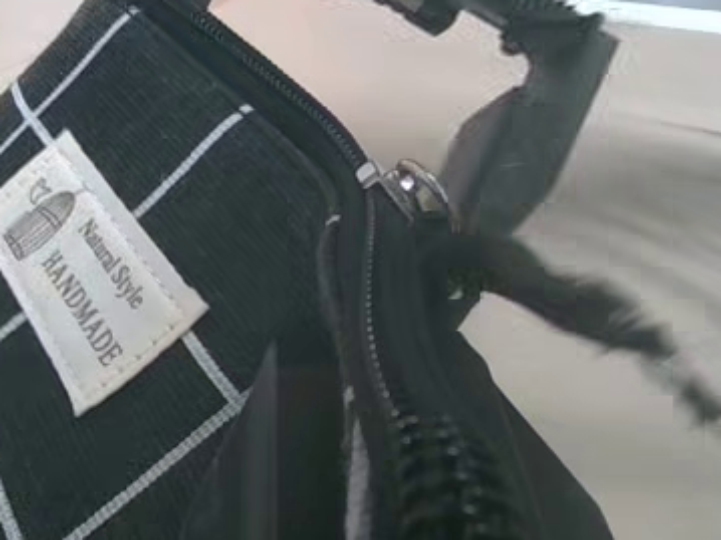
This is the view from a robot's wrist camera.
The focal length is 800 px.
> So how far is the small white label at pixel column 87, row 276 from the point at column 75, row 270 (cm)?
Looks like 0.3 cm.
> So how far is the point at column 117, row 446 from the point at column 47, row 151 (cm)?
Looks like 6.2 cm.
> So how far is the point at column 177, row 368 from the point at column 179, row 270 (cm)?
Looks like 1.5 cm.
